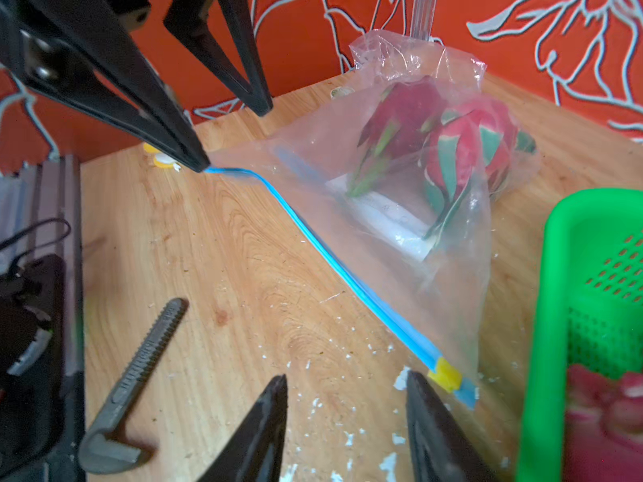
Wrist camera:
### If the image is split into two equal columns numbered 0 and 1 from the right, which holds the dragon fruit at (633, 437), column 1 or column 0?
Column 0

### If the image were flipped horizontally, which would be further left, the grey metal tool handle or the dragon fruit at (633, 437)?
The dragon fruit

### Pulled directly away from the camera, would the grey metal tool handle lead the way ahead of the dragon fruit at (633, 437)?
Yes

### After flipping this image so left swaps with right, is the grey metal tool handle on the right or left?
Right

